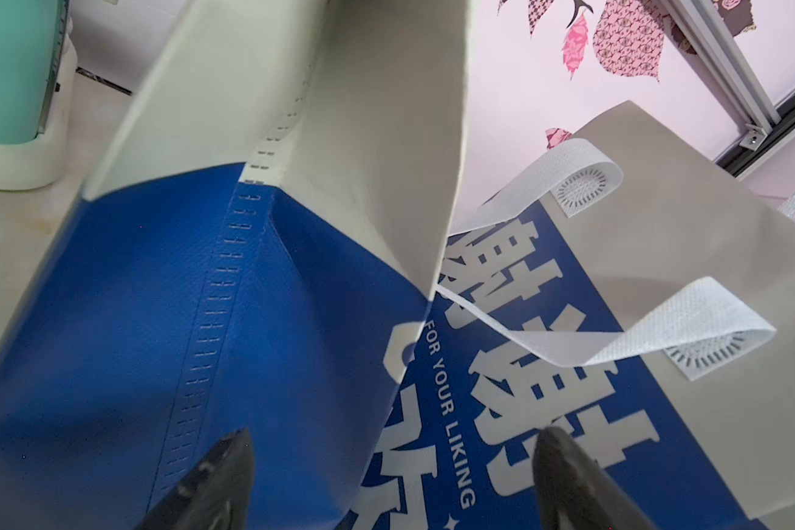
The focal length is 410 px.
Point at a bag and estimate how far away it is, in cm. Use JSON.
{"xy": [224, 304], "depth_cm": 11.1}
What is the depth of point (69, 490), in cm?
11.0
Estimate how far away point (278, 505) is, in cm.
14.5
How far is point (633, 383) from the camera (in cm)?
16.3
